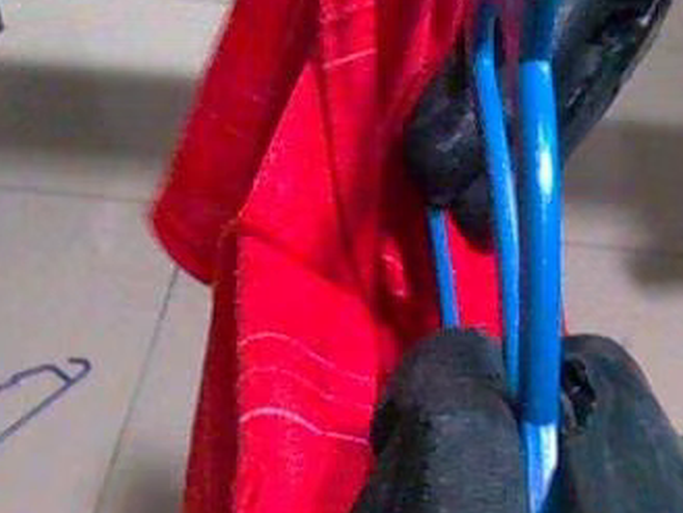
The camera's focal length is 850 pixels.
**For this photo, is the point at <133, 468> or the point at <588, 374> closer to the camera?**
the point at <588, 374>

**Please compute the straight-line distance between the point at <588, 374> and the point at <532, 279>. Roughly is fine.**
10 millimetres

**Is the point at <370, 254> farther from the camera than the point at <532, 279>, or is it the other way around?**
the point at <370, 254>

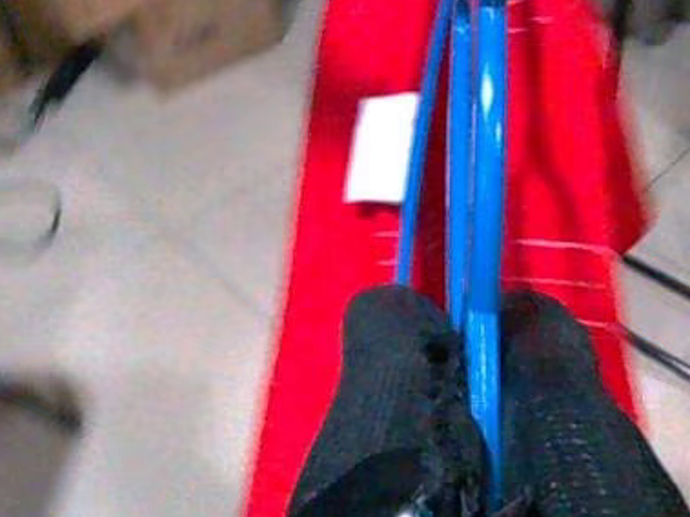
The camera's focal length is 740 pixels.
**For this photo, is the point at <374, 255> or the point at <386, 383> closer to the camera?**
the point at <386, 383>

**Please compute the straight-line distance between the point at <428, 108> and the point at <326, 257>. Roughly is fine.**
37 millimetres

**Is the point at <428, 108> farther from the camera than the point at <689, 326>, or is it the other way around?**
the point at <689, 326>

